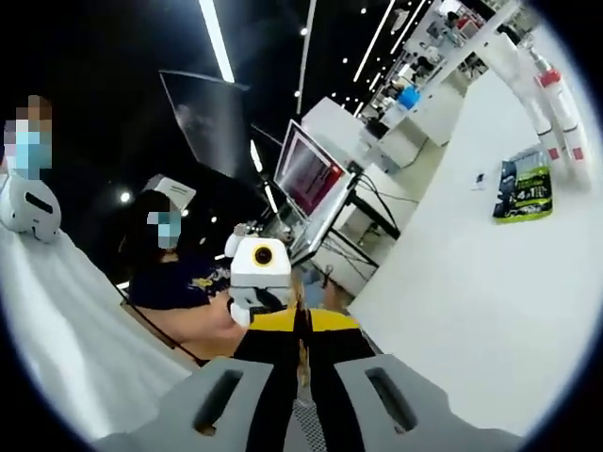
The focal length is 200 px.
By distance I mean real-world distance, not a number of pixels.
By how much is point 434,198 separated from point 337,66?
16.168 ft

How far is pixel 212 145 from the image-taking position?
0.693 meters

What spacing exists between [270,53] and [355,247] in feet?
9.530

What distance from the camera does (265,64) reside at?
2273 millimetres

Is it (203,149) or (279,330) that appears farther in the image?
(203,149)

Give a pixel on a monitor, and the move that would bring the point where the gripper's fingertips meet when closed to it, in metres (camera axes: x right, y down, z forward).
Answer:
(311, 173), offset (0.015, -0.213, 0.501)

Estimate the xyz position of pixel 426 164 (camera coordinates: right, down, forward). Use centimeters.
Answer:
(195.7, -92.9, 264.5)

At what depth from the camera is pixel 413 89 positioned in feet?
7.331

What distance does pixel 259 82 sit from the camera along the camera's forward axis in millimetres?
2560

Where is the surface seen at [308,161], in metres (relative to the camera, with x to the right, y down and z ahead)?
(0.016, -0.190, 0.599)

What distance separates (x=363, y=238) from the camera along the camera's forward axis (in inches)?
110.22

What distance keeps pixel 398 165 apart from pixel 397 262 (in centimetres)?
392.6

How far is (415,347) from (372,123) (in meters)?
3.853

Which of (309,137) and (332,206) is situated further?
(309,137)

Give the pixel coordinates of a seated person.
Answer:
[174,273]

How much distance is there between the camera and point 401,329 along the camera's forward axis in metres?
0.248

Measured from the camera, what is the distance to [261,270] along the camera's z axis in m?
0.239

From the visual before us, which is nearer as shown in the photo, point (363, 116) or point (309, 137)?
point (309, 137)

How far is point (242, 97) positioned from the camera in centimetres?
40.8
